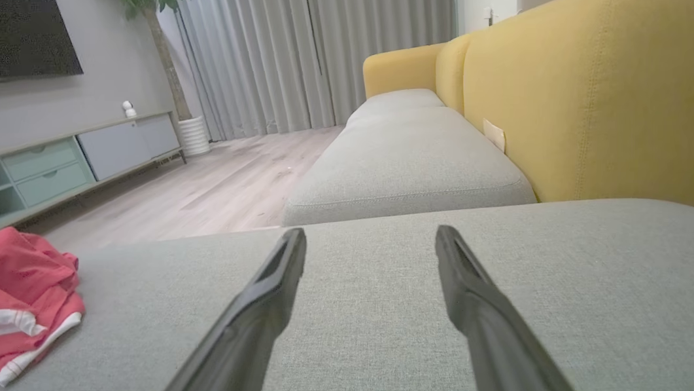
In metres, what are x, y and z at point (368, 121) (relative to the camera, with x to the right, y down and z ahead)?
(0.094, -0.318, 1.402)

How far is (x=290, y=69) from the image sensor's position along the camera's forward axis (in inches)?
148.77

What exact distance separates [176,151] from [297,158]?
1.236 m

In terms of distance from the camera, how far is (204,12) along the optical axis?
12.142 ft

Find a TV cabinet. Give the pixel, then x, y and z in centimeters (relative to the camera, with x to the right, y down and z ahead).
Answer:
(44,166), at (-176.6, -16.8, 192.8)

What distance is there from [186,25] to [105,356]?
4.333 meters

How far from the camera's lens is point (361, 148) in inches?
38.00

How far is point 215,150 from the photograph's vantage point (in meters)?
3.576

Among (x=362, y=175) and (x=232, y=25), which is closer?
(x=362, y=175)

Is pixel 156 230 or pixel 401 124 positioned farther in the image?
pixel 156 230

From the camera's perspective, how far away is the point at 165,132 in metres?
2.917

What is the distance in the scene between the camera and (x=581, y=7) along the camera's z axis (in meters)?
0.519

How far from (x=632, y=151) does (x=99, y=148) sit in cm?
280.0

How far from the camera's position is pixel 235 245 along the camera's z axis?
1.553ft

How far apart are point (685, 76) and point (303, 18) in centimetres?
370.3

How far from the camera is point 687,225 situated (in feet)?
1.126

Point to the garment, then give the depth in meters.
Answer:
(5, 302), 0.318 meters

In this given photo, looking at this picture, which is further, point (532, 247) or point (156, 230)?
point (156, 230)

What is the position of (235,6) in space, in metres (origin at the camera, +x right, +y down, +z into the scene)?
(-1.210, -2.051, 3.627)
